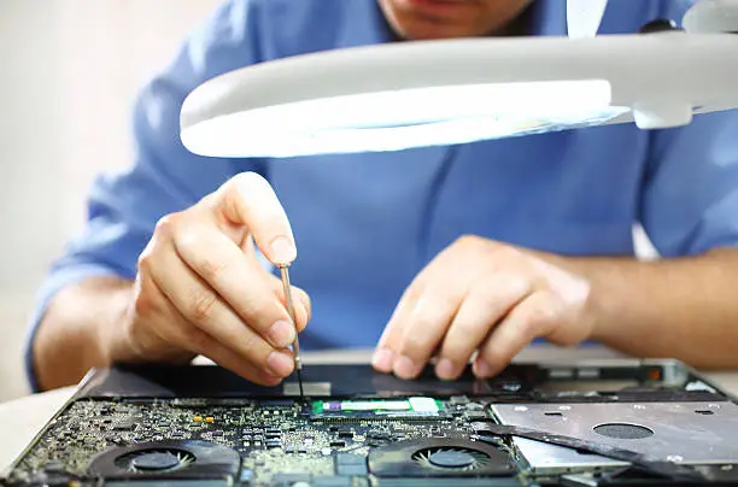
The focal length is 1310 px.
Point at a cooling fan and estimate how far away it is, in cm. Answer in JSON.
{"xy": [167, 461], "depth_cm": 64.1}
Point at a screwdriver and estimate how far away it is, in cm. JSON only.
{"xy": [294, 324], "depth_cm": 75.9}
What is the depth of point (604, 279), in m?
0.931
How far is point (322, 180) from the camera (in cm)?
101.9
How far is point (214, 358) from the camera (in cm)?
80.3
